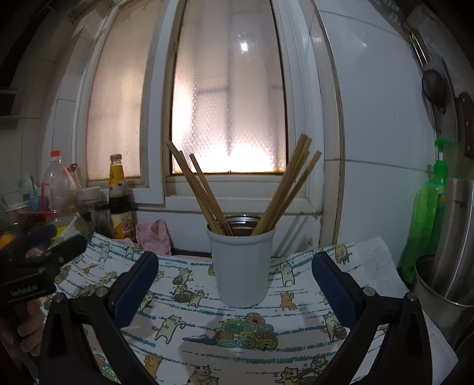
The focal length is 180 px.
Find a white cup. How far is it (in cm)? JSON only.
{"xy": [240, 259], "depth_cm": 20.4}
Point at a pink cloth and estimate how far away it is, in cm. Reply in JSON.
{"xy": [152, 235], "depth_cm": 38.0}
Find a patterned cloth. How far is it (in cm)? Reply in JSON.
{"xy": [185, 336], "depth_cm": 16.8}
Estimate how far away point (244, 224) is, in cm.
27.0
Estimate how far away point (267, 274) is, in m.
0.228
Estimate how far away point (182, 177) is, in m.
0.474
